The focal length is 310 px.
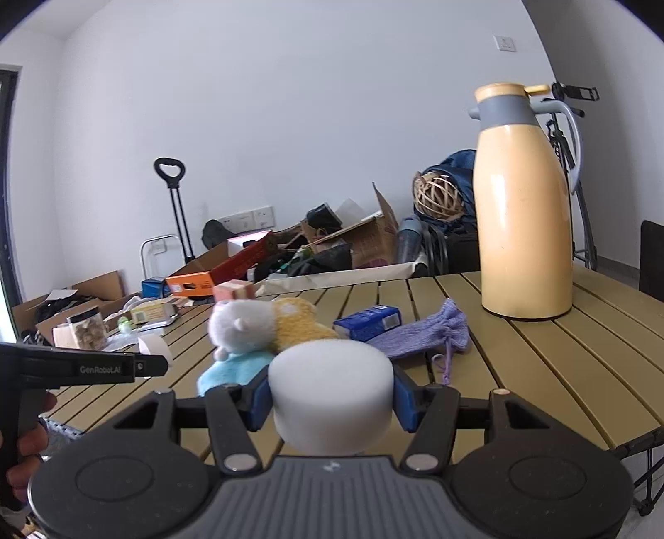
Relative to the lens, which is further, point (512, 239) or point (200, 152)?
point (200, 152)

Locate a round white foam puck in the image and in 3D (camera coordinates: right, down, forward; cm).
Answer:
(331, 398), at (-0.1, 3.5, 10.6)

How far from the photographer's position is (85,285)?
1458 mm

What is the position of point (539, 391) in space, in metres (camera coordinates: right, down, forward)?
(0.172, 0.077, 0.209)

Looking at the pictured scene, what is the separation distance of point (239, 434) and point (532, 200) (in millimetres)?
380

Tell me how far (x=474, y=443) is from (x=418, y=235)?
702mm

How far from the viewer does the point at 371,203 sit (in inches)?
46.27

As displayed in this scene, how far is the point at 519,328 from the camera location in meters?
0.33

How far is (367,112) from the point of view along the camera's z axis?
1.08m

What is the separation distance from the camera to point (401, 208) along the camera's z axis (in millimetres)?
1158

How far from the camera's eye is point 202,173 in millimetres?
1243

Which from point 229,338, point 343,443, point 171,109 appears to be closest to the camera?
point 343,443

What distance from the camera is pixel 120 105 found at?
3.806 feet

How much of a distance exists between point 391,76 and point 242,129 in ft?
2.23

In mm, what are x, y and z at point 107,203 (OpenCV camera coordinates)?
(-1270, -536, 1330)

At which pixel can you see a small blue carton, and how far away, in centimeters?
(367, 324), 37.8 centimeters

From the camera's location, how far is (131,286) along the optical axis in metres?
1.44

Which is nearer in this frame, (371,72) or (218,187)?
(371,72)

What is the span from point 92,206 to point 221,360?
1.78 meters
